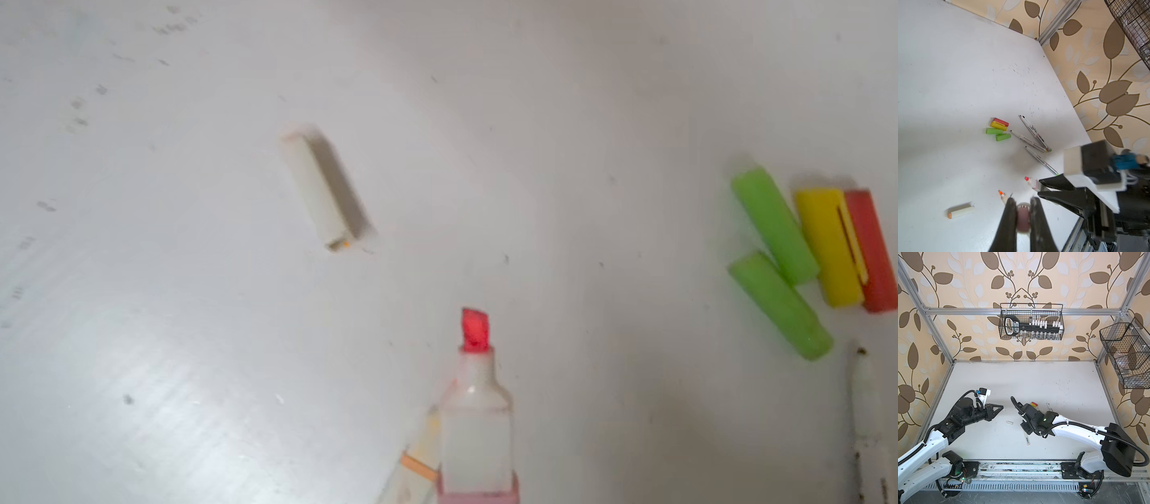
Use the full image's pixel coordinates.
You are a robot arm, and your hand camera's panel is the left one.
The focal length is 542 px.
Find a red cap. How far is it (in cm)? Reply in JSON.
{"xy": [872, 252], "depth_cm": 18.9}
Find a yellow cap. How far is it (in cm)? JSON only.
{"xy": [825, 248], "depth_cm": 19.1}
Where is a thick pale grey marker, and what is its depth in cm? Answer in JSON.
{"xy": [478, 481], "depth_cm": 8.4}
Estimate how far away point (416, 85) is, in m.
0.198
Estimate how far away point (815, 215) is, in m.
0.193
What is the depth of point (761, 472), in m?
0.189
